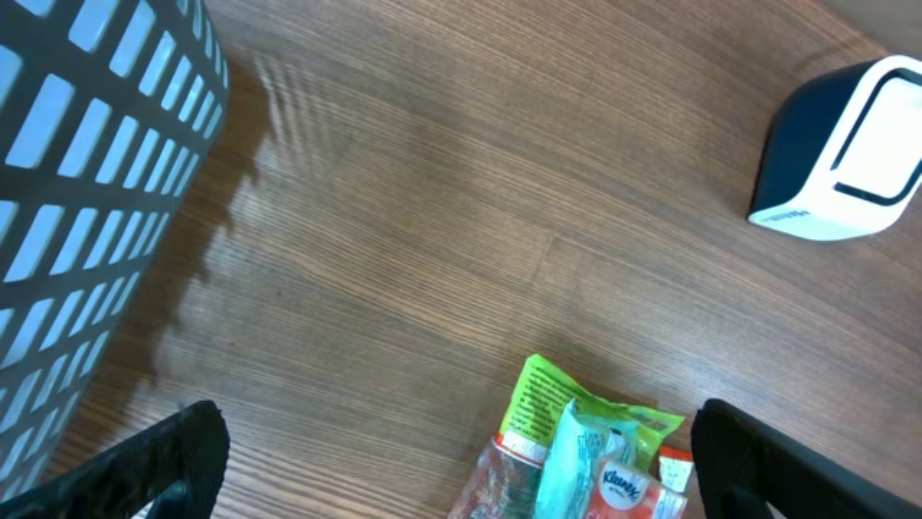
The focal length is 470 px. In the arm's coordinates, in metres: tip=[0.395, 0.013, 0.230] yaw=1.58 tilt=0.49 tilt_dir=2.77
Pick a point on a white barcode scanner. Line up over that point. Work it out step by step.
White barcode scanner: at (840, 173)
Going straight down, the gripper lands at: (393, 305)
Error right in the image: about 0.309 m
Error up in the image: about 0.096 m
Image right, in the arm's axes = (cos(yaw), sin(yaw)) = (cos(1.58), sin(1.58)) = (-0.009, 1.000)
Image up, in the arm's axes = (-sin(yaw), cos(yaw)) = (-1.000, -0.009)
Move = error right * image right + error up * image up = 0.309 * (-0.009, 1.000) + 0.096 * (-1.000, -0.009) = (-0.099, 0.308) m
New position = tip + move = (0.395, 0.013) + (-0.099, 0.308) = (0.296, 0.321) m
Distance to move = sqrt((-0.099)^2 + 0.308^2) = 0.324 m
Lined up before moving (within 0.02 m)? 0.324 >= 0.02, so no
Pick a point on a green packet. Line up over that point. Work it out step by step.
Green packet: at (545, 391)
Going straight down, the gripper lands at: (393, 305)
Error right in the image: about 0.107 m
Error up in the image: about -0.061 m
Image right, in the arm's axes = (cos(yaw), sin(yaw)) = (cos(1.58), sin(1.58)) = (-0.009, 1.000)
Image up, in the arm's axes = (-sin(yaw), cos(yaw)) = (-1.000, -0.009)
Move = error right * image right + error up * image up = 0.107 * (-0.009, 1.000) + (-0.061) * (-1.000, -0.009) = (0.060, 0.108) m
New position = tip + move = (0.395, 0.013) + (0.060, 0.108) = (0.455, 0.121) m
Distance to move = sqrt(0.060^2 + 0.108^2) = 0.124 m
Lined up before moving (within 0.02 m)? 0.124 >= 0.02, so no
